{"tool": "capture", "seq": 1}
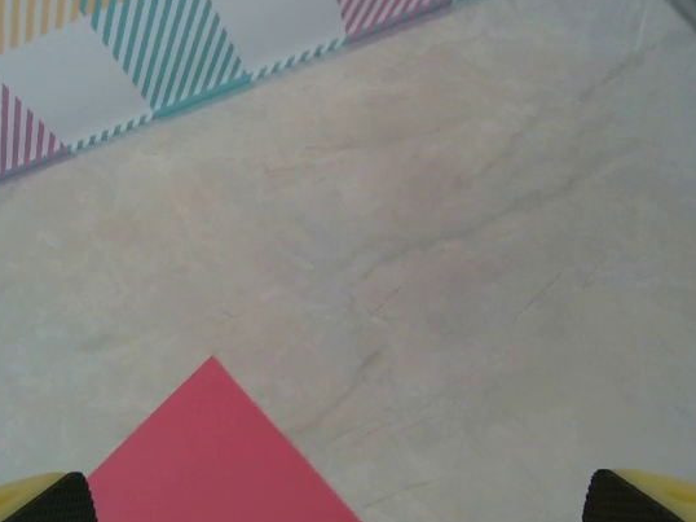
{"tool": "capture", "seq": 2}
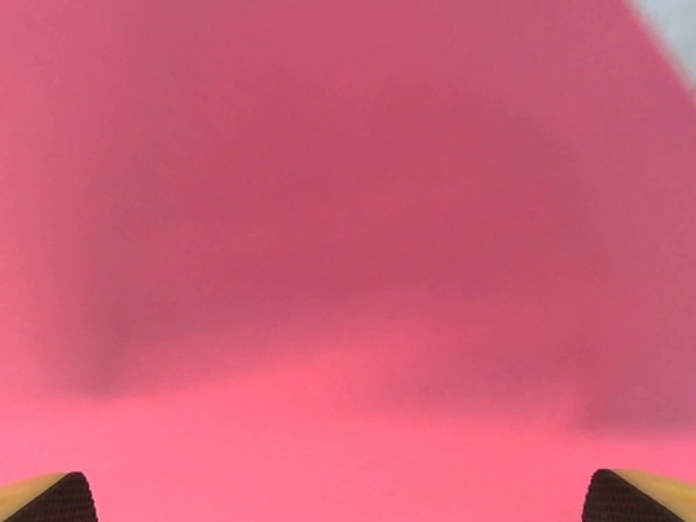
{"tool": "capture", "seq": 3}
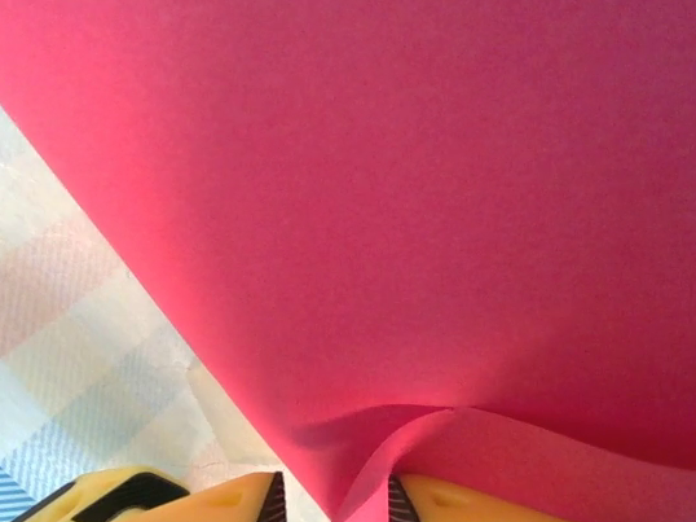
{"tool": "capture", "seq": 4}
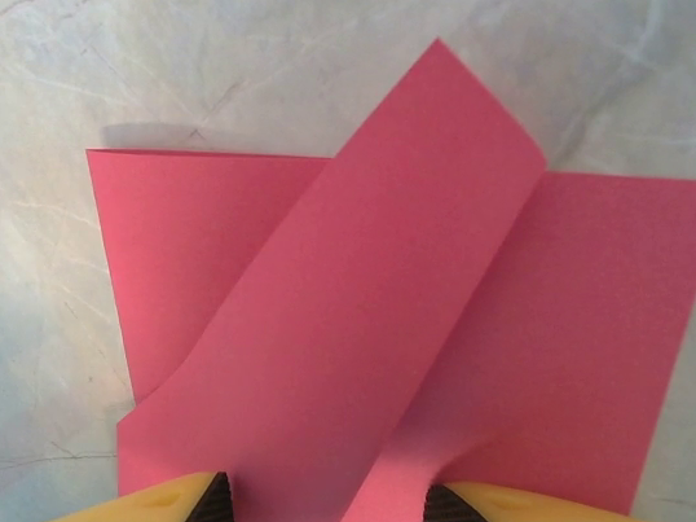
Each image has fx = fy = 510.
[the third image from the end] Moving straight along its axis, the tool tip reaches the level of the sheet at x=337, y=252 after 0.027 m.
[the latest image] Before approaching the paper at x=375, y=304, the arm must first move 0.005 m right and 0.039 m up.
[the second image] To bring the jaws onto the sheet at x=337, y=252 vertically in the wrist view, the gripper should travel 0.037 m up.
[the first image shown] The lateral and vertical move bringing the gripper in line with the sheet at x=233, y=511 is 0.051 m left and 0.132 m down.
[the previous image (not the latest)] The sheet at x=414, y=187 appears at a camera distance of 0.053 m.
